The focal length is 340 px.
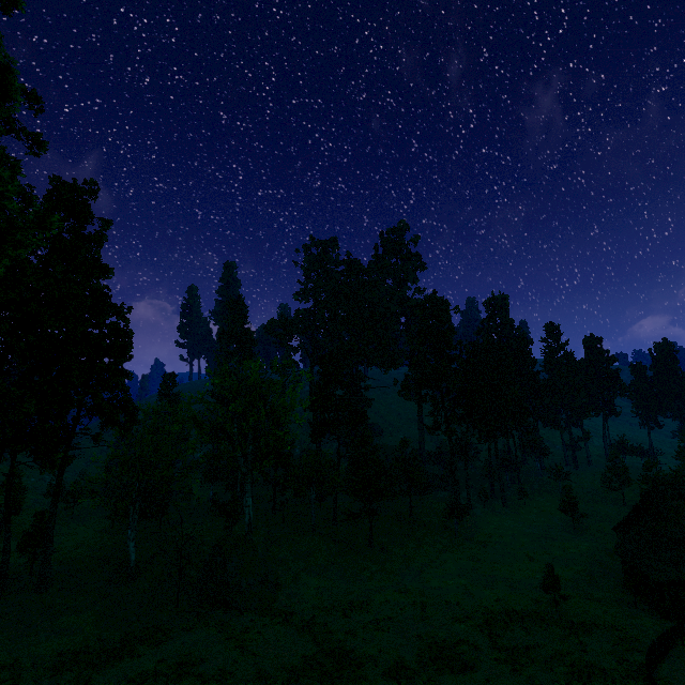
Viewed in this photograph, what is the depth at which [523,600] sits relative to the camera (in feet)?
102

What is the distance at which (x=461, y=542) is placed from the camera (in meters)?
45.3

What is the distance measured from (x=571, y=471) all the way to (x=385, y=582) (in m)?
58.9

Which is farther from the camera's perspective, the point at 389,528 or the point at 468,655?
the point at 389,528

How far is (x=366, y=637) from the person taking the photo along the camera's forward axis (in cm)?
2631

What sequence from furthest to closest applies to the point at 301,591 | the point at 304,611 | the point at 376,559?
the point at 376,559 → the point at 301,591 → the point at 304,611

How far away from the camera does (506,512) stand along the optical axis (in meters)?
57.8

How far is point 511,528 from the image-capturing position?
50312mm

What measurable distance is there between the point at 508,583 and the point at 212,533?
1379 inches

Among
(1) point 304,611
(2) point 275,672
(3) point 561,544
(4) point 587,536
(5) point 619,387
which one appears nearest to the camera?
(2) point 275,672

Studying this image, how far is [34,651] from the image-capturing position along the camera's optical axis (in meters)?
25.3

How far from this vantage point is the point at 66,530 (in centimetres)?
5097

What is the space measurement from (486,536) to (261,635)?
110 feet

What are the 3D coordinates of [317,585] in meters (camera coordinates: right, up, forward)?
(-2.54, -24.59, 34.59)

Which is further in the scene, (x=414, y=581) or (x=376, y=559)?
(x=376, y=559)

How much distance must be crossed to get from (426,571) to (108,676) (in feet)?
96.3

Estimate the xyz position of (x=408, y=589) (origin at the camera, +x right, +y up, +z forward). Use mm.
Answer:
(6522, -24446, 33938)

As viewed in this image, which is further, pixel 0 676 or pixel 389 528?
pixel 389 528

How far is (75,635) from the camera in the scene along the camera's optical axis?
27.4 meters

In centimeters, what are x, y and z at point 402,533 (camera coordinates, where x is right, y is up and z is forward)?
(820, -2590, 4644)

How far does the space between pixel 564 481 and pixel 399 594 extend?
5403 cm

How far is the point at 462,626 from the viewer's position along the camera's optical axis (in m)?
27.6

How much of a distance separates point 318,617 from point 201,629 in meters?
9.33
